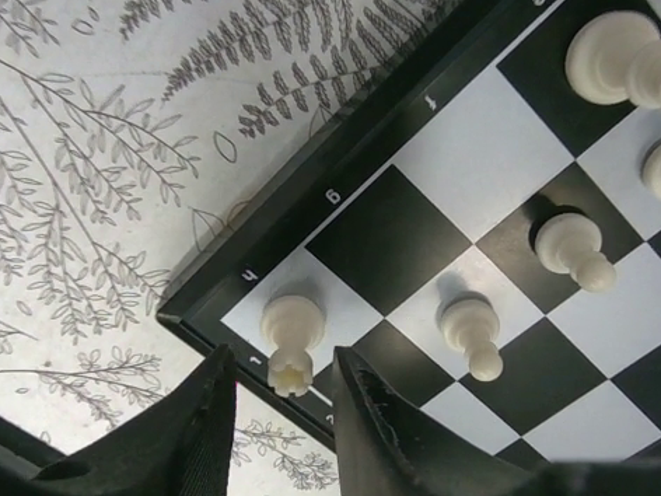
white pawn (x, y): (293, 320)
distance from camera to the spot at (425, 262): 16.4 centimeters
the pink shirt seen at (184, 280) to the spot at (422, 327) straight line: no pink shirt in this image
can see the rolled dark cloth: no
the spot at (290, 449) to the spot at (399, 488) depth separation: 15.0 centimeters
